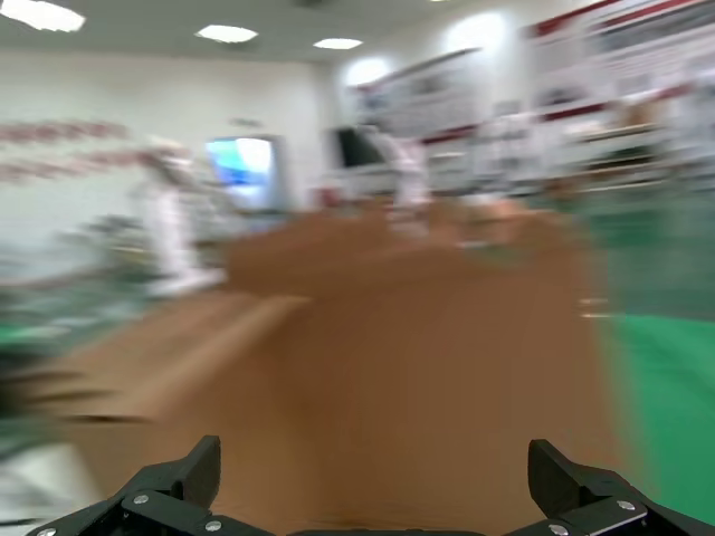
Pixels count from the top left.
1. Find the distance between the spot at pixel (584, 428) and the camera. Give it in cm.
about 31.7 centimetres
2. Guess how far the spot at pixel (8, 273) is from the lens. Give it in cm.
about 540.6 centimetres
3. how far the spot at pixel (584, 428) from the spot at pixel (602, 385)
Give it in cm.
about 3.7 centimetres
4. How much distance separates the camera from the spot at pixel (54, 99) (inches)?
about 222.9 inches
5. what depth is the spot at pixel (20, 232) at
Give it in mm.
about 5463 millimetres
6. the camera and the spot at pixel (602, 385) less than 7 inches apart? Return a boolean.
false
